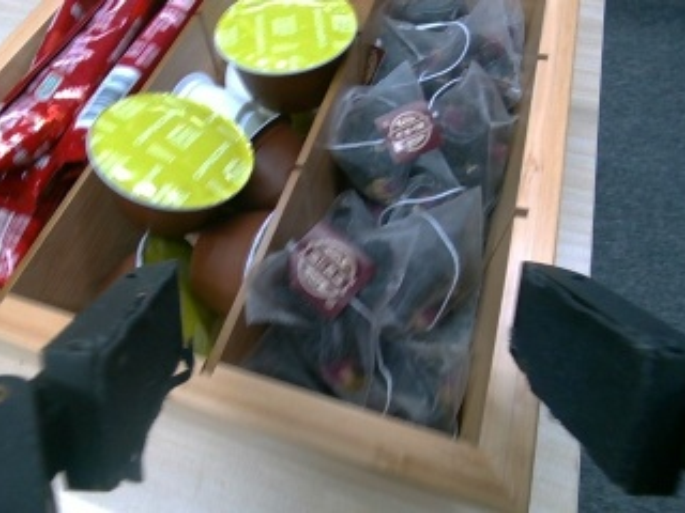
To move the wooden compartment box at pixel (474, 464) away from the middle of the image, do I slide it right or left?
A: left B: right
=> B: right
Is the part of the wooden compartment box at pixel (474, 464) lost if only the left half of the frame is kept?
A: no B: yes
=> B: yes
